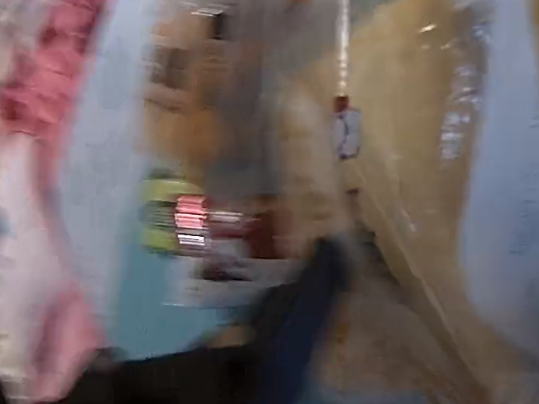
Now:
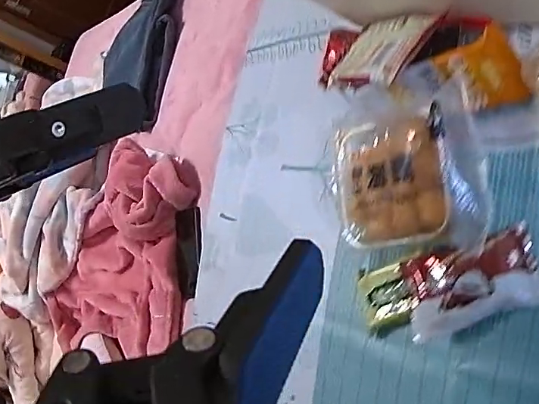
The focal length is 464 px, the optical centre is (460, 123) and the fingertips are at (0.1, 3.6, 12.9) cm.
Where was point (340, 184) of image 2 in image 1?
[147, 58]
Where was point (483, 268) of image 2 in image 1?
[249, 242]
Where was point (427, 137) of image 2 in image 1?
[210, 33]
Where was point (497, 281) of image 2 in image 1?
[262, 267]
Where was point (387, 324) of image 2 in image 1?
[168, 251]
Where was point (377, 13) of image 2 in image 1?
out of view
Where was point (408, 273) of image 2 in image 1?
[179, 203]
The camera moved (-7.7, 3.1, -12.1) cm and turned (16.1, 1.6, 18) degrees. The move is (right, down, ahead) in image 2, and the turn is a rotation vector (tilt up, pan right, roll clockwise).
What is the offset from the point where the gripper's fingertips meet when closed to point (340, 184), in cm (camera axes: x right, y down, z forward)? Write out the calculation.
Same point in image 1: (147, 58)
Lens distortion: too large to triangulate
Depth: about 31.0 cm
Right of the camera: about -8.3 cm
Down from the camera: about 4.2 cm
From the fingertips = (right, down, depth) - fingertips = (-8.3, 4.2, 31.0) - (0.1, 3.6, 12.9) = (-8.4, 0.6, 18.1) cm
Between the fingers? no
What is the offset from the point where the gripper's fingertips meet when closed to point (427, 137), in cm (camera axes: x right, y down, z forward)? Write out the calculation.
Same point in image 1: (210, 33)
Lens distortion: too large to triangulate
Depth: about 26.9 cm
Right of the camera = (x - centre x) * depth / focal length = (427 - 460) * 26.9 / 464 = -1.9 cm
Down from the camera = (y - centre y) * depth / focal length = (137 - 123) * 26.9 / 464 = 0.8 cm
From the fingertips = (right, down, depth) - fingertips = (-1.9, 0.8, 26.9) - (0.1, 3.6, 12.9) = (-2.0, -2.8, 14.0) cm
Between the fingers? no
